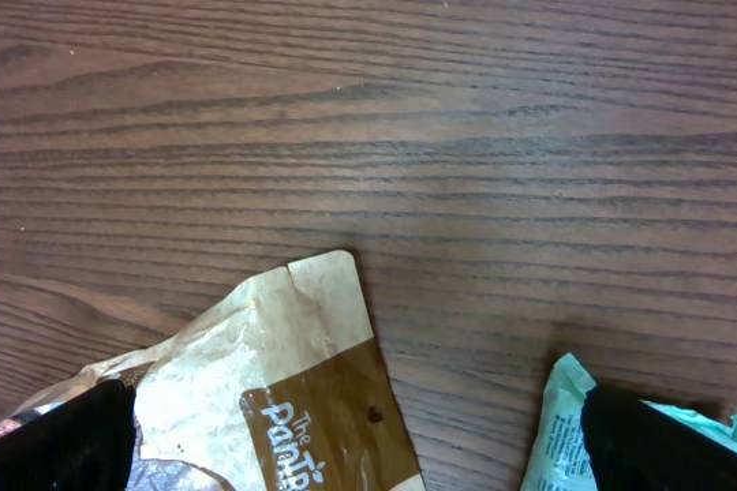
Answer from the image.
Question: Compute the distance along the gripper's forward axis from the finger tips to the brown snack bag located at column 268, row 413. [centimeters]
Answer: Approx. 6.3 centimeters.

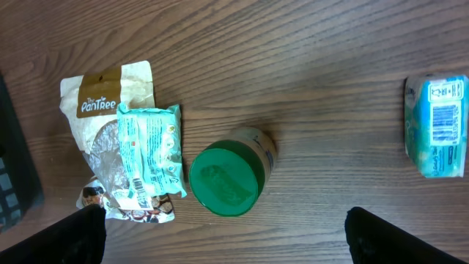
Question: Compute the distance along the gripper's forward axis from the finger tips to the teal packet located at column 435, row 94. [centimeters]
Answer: Approx. 8.8 centimeters.

